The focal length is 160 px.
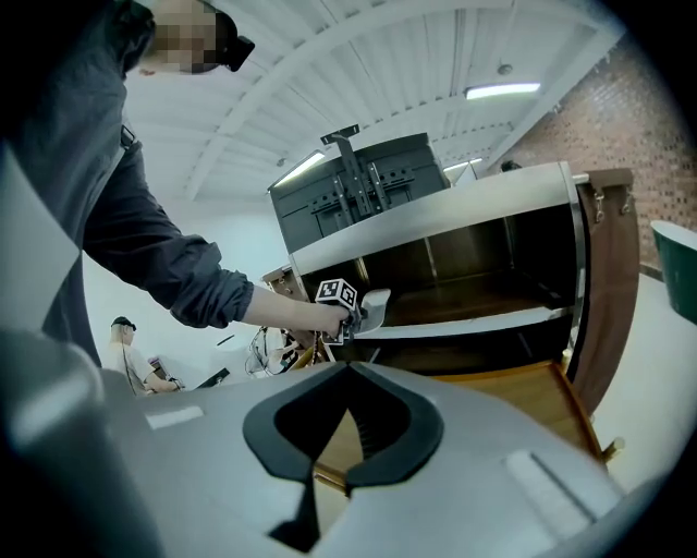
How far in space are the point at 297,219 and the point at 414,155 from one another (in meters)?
0.86

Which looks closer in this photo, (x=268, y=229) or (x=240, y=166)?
(x=240, y=166)

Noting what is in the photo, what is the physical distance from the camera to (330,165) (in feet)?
3.09

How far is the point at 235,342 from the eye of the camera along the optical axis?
66.27 inches

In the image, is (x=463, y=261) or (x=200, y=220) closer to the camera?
(x=463, y=261)

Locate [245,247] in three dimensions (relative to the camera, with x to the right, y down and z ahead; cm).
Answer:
(-170.7, -49.1, 241.4)

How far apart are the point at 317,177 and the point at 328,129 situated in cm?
184.6

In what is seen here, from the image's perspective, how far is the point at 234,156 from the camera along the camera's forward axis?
5.475ft

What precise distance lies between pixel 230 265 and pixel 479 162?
635.9cm

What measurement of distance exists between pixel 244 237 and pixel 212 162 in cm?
126.0

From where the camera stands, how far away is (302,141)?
6.544ft

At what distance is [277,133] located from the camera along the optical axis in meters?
1.67

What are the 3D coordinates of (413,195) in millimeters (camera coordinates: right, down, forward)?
(390, -507, 917)

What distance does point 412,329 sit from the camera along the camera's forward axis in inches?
15.99

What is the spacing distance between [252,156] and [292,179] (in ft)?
5.62

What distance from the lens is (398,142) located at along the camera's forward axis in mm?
872

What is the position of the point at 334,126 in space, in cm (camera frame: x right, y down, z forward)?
(-22.3, -223.9, 193.3)

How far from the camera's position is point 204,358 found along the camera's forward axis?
4.995 feet

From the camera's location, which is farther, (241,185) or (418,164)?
(241,185)

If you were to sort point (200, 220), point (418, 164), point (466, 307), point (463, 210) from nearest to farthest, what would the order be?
point (463, 210) < point (466, 307) < point (418, 164) < point (200, 220)

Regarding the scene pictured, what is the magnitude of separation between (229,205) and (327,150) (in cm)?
191.1

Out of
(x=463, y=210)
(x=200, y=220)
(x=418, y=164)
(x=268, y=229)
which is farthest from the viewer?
(x=268, y=229)

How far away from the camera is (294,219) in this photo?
1032 millimetres
